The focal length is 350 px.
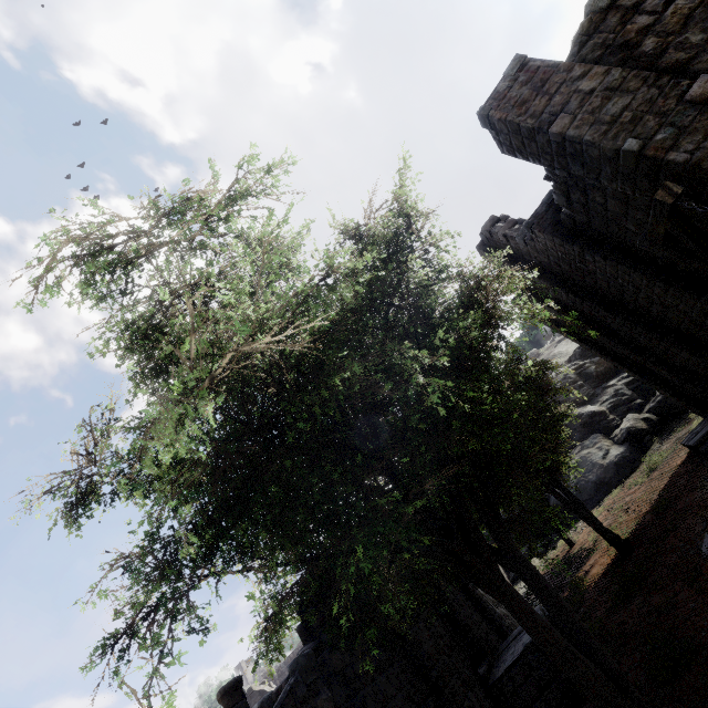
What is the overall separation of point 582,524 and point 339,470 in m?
26.7

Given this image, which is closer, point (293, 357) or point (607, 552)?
point (293, 357)

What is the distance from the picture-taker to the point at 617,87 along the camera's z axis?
6160 millimetres

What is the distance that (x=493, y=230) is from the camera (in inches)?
605

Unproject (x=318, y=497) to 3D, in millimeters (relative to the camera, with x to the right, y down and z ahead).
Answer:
(-490, 1954, 4828)

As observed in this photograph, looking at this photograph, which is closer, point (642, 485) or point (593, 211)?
point (593, 211)

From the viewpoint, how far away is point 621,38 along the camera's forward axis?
6559mm

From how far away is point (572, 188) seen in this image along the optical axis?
344 inches

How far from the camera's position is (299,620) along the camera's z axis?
590cm

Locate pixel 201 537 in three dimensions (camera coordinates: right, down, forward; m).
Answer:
(-1.80, 2.17, 4.19)

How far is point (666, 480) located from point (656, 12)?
19.6m

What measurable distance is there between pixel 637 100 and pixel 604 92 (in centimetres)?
58

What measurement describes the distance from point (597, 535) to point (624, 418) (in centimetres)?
1306

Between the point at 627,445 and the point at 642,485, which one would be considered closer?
the point at 642,485

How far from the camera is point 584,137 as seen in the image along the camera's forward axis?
632cm

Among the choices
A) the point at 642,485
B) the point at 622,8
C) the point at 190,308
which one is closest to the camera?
the point at 190,308

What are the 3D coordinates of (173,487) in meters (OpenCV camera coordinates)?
(-2.00, 1.47, 3.91)

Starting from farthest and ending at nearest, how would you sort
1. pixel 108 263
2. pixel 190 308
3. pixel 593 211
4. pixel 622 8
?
pixel 593 211, pixel 622 8, pixel 108 263, pixel 190 308

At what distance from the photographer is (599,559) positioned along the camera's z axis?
54.5ft

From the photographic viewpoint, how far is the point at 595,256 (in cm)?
1024

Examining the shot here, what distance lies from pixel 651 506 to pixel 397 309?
18064mm

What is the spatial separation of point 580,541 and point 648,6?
24.6m

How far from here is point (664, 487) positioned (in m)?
17.1
